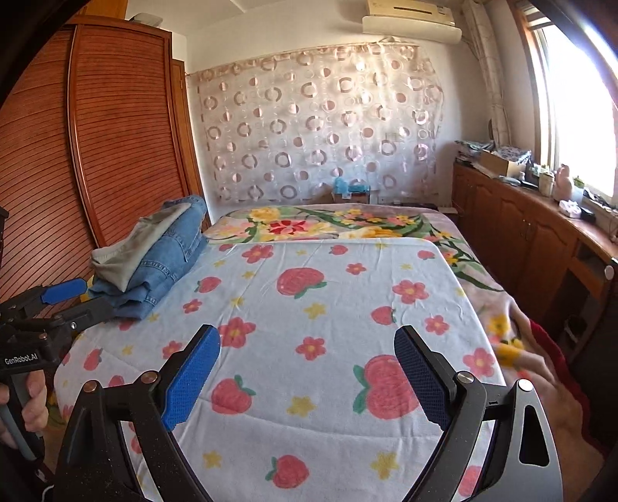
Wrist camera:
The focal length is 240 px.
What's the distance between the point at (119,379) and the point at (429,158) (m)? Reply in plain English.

Straight-line distance, the point at (119,379) to the point at (429,158): 2.202 metres.

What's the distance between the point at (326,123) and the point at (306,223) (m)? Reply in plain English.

Straight-line distance, the point at (326,123) to the point at (306,223): 1.059 metres.

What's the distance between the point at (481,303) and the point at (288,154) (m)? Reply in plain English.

Straight-line distance, the point at (481,303) to the point at (288,154): 1.844 metres.

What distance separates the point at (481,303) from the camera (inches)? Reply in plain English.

The estimated depth of the point at (481,303) from the camera is 21.7 inches.

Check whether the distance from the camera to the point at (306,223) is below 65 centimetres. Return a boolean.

False

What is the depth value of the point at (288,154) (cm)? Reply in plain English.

The point at (288,154) appears at a camera distance of 191.1 centimetres.

